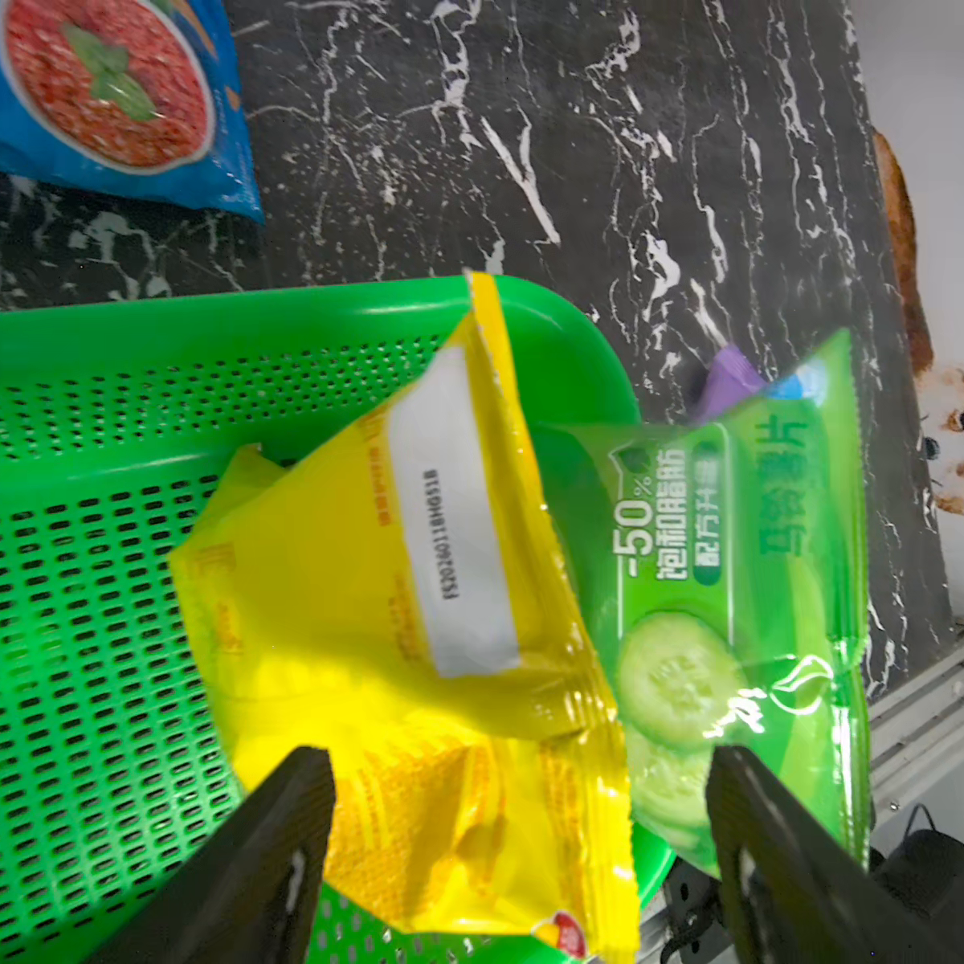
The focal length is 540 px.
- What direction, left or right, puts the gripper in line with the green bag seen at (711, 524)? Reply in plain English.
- In the photo, the green bag seen at (711, 524) is found to the right of the gripper.
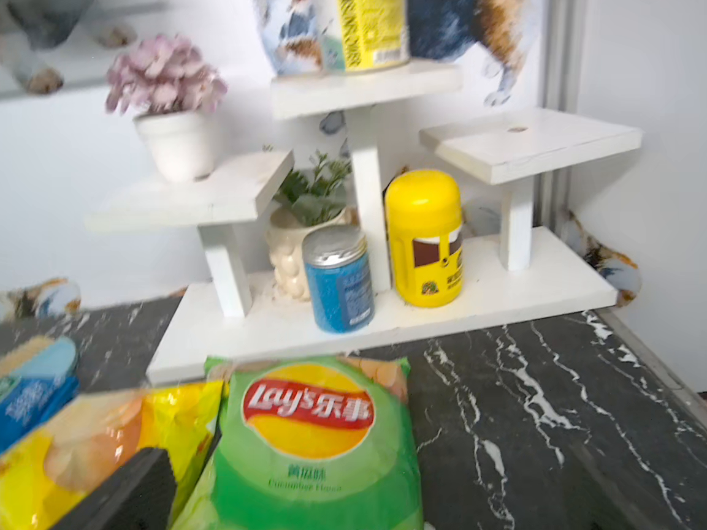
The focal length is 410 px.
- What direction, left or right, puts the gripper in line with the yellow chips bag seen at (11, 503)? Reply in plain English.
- In the photo, the yellow chips bag seen at (11, 503) is found to the left of the gripper.
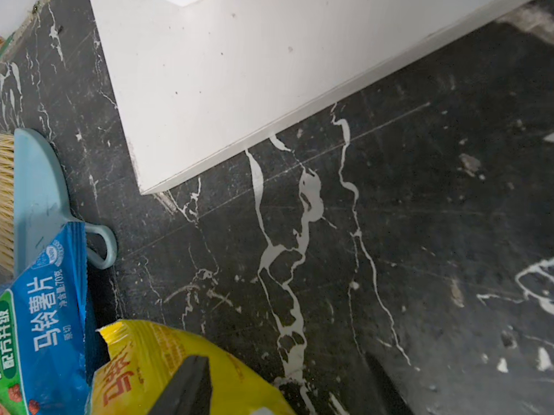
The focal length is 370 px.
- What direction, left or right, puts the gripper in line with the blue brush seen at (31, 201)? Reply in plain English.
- In the photo, the blue brush seen at (31, 201) is found to the left of the gripper.
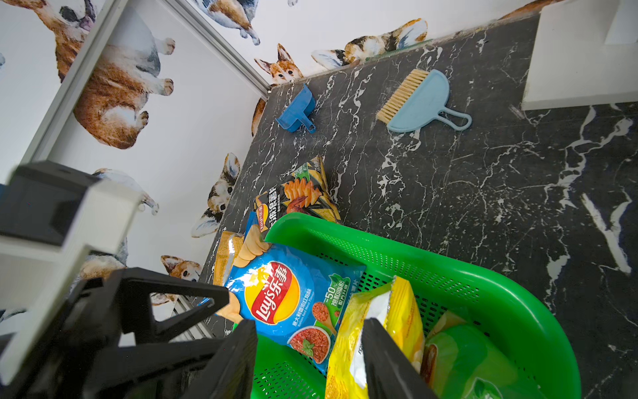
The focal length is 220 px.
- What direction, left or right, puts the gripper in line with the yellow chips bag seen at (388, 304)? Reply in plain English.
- In the photo, the yellow chips bag seen at (388, 304) is found to the right of the gripper.
